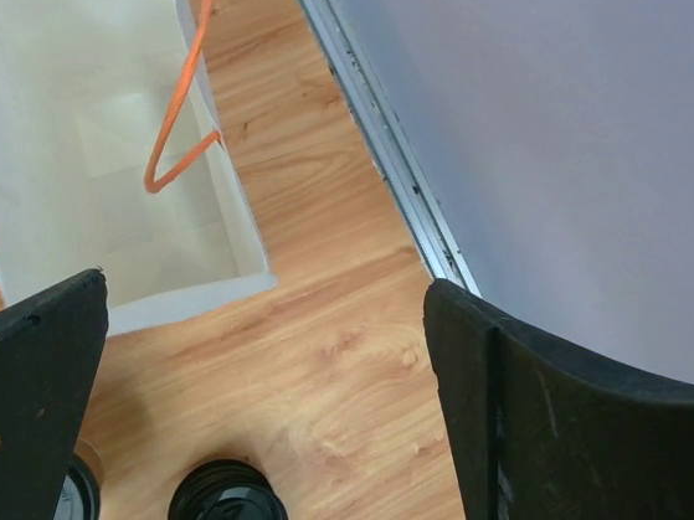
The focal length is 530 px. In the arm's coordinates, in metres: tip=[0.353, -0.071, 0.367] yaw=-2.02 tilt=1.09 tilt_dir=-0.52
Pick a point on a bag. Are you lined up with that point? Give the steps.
Bag: pixel (91, 72)
Going straight down, the gripper lands at: (236, 315)
Gap right in the image ≈ -0.131 m
Gap up in the image ≈ 0.211 m
Image right, in the arm's axes = (cos(yaw), sin(yaw)) = (cos(-2.02), sin(-2.02)) = (-0.434, -0.901)
Image up, in the arm's axes = (-sin(yaw), cos(yaw)) = (0.901, -0.434)
Move = gap right × image right + gap up × image up = -0.131 × (-0.434, -0.901) + 0.211 × (0.901, -0.434) = (0.247, 0.026) m
Target = tip + move = (0.353, -0.071) + (0.247, 0.026) = (0.600, -0.045) m
Distance to move = √(0.247² + 0.026²) = 0.248 m
Lined up (within 0.02 m)? 0.248 ≥ 0.02, so no
